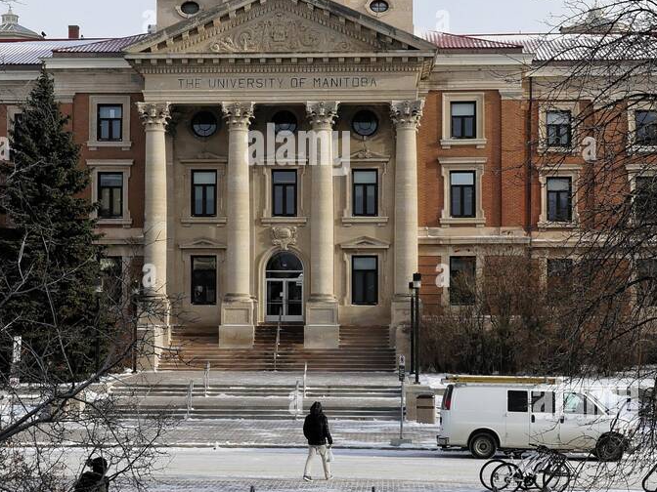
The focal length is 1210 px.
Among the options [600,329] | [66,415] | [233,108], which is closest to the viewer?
[66,415]

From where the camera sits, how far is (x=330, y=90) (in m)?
51.8

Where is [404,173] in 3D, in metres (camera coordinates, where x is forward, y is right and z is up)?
(52.92, 3.30, 3.18)

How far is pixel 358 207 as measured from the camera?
54684 millimetres

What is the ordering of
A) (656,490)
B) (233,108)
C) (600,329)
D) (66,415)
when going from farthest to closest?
(233,108) → (656,490) → (600,329) → (66,415)

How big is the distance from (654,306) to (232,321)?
37.4 m

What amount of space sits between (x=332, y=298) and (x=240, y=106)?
29.8 ft

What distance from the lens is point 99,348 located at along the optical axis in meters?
10.2

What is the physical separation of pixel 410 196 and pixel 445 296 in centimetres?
490

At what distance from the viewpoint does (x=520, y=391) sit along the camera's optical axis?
93.2 ft

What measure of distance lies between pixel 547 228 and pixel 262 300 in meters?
13.3

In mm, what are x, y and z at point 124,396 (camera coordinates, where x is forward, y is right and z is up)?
(38583, -6474, -4789)

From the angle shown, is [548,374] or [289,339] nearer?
[548,374]

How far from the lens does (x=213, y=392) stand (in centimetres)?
4245

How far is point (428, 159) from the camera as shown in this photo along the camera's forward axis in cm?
5552

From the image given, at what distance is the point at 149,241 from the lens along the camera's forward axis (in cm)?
5183

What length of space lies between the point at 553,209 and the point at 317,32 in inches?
540

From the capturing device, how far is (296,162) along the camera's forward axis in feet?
177

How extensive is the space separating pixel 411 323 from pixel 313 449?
84.9 ft

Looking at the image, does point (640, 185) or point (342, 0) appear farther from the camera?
point (342, 0)

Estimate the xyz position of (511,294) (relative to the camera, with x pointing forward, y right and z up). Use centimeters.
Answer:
(4830, 724, -190)

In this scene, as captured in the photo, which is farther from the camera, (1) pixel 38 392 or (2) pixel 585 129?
(2) pixel 585 129

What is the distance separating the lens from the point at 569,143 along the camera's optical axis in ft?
50.1
